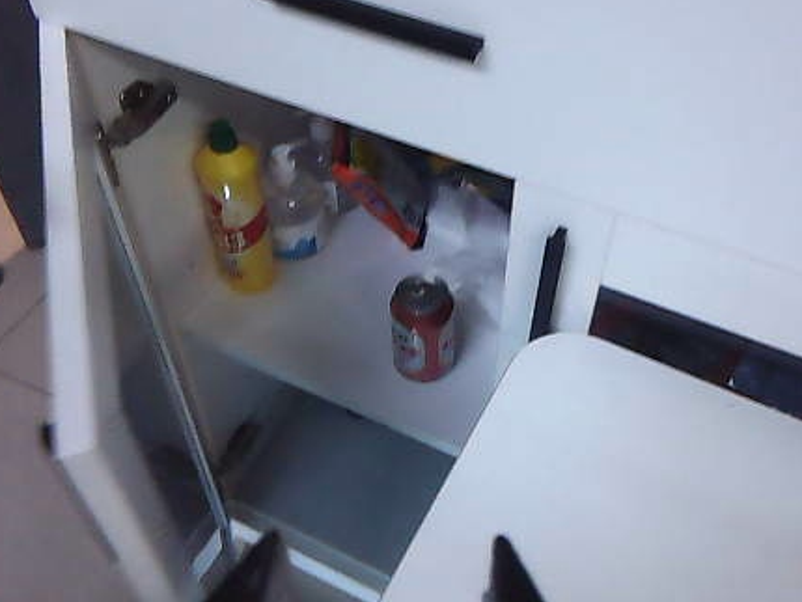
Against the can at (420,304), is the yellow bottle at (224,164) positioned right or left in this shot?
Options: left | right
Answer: left
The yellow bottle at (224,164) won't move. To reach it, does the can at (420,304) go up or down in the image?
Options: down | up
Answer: up
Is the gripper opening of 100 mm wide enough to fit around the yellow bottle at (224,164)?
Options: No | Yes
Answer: Yes
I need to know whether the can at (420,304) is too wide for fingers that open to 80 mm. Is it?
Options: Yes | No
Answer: No
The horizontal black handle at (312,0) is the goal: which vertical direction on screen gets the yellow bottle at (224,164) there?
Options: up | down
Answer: up
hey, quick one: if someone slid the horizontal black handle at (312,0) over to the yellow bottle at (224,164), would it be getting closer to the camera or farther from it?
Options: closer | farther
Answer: farther
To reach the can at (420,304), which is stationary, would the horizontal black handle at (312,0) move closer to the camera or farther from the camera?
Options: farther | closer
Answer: farther
